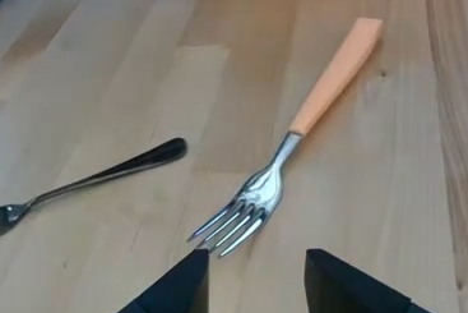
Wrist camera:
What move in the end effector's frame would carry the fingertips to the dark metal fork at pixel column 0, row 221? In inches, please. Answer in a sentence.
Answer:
In the end effector's own frame, reaching the dark metal fork at pixel column 0, row 221 takes a move of 5.9 in left, 2.0 in down and 5.7 in forward.
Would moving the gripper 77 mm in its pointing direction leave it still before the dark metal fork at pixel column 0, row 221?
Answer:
Yes.
